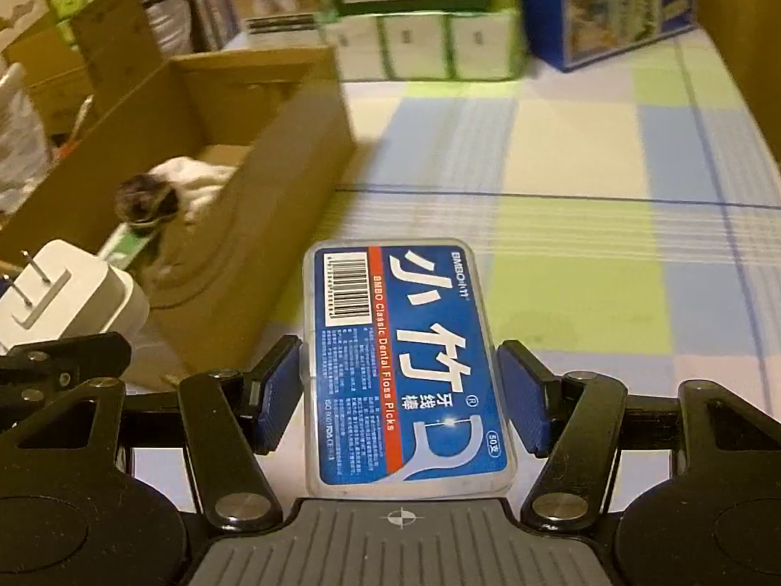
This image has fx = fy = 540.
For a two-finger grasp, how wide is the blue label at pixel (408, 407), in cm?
4.3 cm

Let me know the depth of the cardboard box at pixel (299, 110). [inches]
18.2 in

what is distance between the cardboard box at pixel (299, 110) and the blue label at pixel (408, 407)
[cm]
38.0 cm

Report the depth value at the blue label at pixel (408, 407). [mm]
122 mm

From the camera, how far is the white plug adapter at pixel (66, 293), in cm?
18.6 cm

